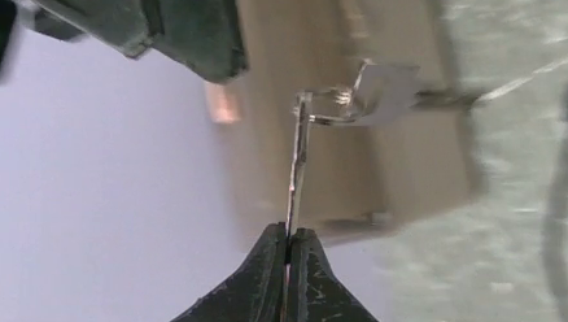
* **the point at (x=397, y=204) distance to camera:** 50.1 centimeters.
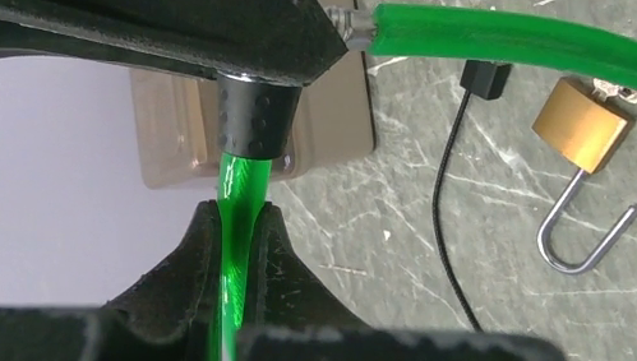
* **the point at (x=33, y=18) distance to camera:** 9.3 centimeters.
